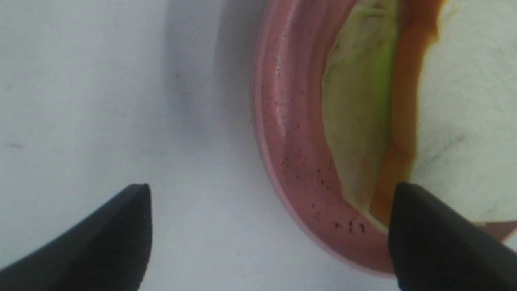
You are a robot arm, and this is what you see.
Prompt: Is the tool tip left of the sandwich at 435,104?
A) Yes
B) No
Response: A)

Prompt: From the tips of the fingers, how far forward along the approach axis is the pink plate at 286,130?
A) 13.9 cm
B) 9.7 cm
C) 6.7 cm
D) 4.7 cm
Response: B)

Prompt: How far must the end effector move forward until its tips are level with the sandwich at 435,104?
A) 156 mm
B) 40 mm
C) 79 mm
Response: C)

